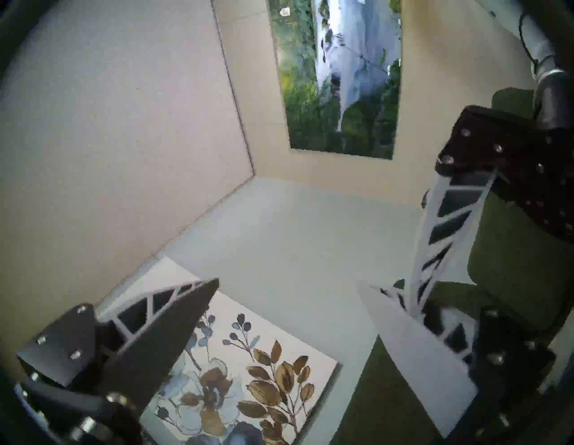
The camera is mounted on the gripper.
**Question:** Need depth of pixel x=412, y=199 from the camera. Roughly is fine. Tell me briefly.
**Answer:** From where the picture was taken, pixel x=412, y=199 is about 152 cm away.

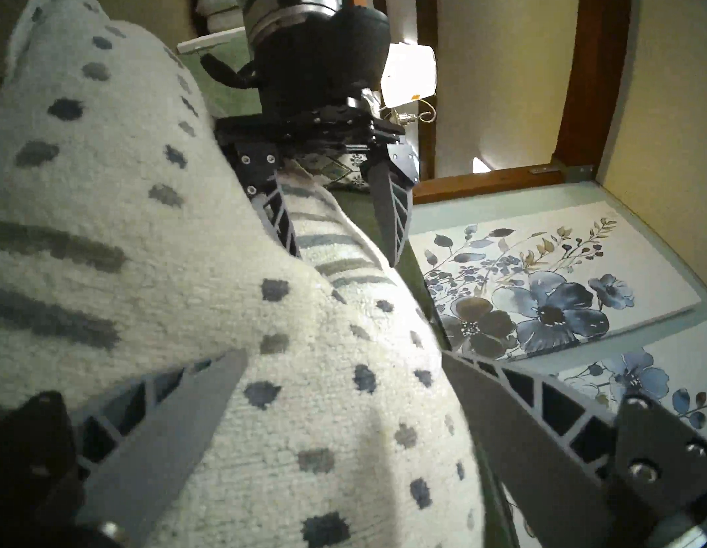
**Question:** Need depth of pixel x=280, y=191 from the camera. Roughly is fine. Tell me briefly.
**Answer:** From where the picture was taken, pixel x=280, y=191 is about 19 cm away.

